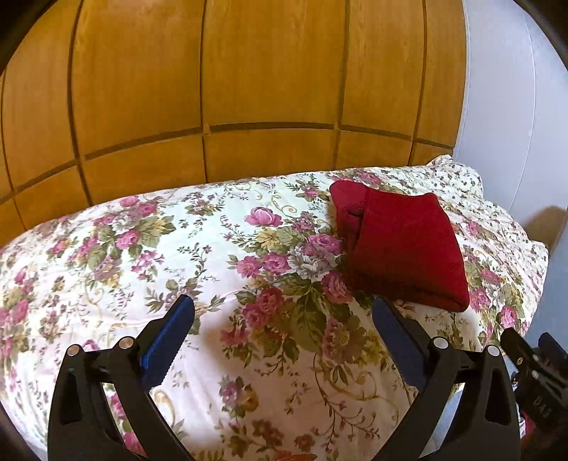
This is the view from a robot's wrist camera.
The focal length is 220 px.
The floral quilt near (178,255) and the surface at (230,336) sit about 0.163 metres from each other.
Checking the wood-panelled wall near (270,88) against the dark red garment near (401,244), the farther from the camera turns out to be the wood-panelled wall.
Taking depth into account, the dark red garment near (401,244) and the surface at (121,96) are 0.660 metres apart.
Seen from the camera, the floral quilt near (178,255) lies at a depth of 0.307 metres.
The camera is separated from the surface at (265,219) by 0.387 metres.
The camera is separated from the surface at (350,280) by 0.259 metres.
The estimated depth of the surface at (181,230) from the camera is 0.353 metres.
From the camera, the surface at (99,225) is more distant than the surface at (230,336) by 0.139 metres.
